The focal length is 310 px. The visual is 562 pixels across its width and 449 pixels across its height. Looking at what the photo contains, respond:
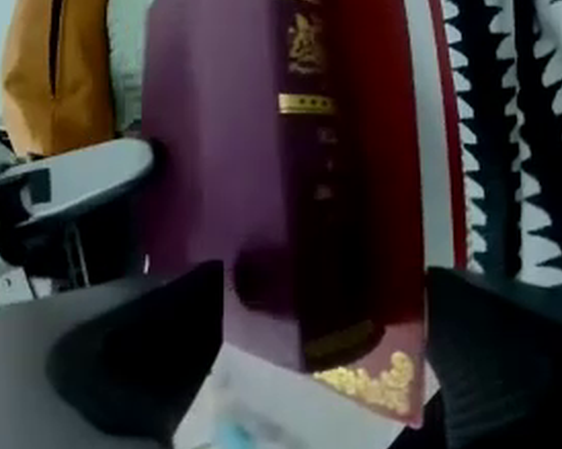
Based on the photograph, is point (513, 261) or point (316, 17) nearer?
point (316, 17)

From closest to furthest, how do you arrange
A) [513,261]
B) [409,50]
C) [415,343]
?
[409,50] < [415,343] < [513,261]

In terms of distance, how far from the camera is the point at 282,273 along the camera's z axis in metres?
0.113

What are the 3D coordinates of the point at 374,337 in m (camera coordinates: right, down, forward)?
(0.036, 0.046, 0.123)

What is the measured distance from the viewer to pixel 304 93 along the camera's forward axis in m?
0.101

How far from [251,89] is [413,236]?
0.082 m

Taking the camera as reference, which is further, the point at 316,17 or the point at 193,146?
the point at 193,146

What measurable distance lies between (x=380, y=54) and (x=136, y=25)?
0.874 ft

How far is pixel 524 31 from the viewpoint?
0.114 meters

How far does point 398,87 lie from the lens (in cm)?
10.3

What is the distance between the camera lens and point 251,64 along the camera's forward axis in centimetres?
10.4

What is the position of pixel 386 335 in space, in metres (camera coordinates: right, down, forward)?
(0.042, 0.048, 0.128)

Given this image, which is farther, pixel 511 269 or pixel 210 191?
pixel 511 269

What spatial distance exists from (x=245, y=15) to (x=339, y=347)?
13.8cm

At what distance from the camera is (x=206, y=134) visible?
12.1 cm

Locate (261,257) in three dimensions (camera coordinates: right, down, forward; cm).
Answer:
(-0.8, 1.3, 12.8)

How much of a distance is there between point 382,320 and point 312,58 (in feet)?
0.353

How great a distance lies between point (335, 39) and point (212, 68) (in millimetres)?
58

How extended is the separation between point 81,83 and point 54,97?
0.103ft

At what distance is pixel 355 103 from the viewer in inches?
4.65

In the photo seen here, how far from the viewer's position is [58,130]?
23.9 centimetres

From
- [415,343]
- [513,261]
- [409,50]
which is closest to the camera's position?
[409,50]

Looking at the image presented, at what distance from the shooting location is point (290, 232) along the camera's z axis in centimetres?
10.5
